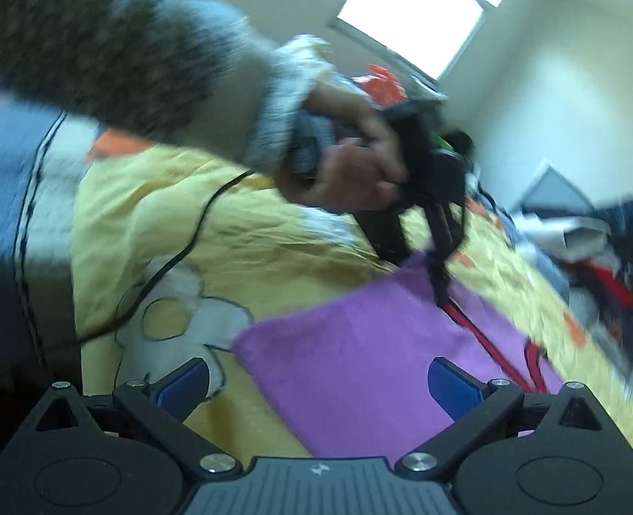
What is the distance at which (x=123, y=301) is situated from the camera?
184 millimetres

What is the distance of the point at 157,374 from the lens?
5.85 inches

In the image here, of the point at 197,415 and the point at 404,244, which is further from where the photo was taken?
the point at 404,244

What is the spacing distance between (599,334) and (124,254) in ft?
7.272

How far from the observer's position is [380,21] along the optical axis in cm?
194.0

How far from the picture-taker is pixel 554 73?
6.951 feet

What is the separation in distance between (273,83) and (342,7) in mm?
2173

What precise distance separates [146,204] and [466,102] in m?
3.128

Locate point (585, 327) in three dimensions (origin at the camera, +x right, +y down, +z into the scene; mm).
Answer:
(1571, 377, 1525)

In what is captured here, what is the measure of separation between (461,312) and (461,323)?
2.1cm

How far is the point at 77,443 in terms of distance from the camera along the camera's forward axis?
0.162 ft

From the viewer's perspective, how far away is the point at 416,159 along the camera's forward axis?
26.8 centimetres

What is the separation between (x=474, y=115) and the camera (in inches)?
109.93

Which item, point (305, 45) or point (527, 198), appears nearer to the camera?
point (305, 45)

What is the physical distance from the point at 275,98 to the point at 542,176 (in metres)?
2.782

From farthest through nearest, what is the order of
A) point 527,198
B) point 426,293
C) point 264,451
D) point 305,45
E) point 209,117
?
point 527,198 → point 305,45 → point 426,293 → point 209,117 → point 264,451

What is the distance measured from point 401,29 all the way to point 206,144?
2.504 m

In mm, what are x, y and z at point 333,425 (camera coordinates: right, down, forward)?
(9, 87, 164)

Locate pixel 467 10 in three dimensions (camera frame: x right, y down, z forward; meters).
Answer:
(1.180, -2.000, 2.028)

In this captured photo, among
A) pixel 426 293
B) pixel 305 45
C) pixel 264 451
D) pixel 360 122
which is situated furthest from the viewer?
pixel 305 45

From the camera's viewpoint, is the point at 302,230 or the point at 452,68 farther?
the point at 452,68

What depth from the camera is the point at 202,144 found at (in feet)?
0.671

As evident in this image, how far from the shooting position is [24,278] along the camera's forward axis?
0.191m
